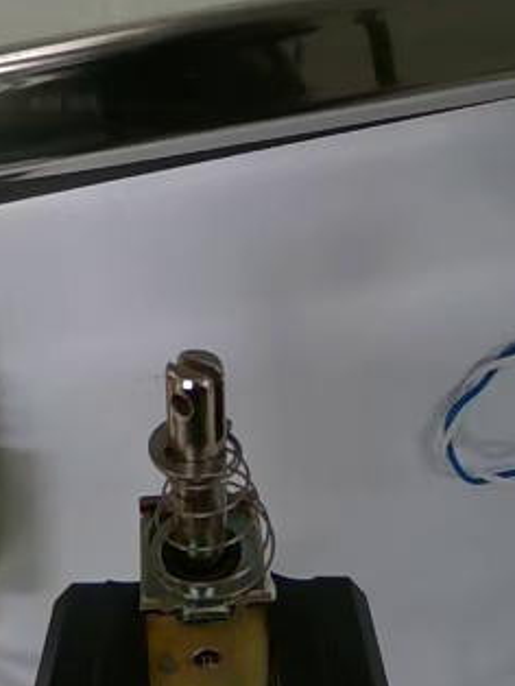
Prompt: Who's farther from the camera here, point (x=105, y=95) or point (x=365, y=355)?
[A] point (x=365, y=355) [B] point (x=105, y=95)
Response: [A] point (x=365, y=355)

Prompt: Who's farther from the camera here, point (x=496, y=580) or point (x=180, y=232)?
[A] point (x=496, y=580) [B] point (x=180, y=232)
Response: [A] point (x=496, y=580)

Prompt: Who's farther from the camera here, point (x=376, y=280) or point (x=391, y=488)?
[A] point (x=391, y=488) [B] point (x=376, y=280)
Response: [A] point (x=391, y=488)

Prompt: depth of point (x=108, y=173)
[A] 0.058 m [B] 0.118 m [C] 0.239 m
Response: [B] 0.118 m

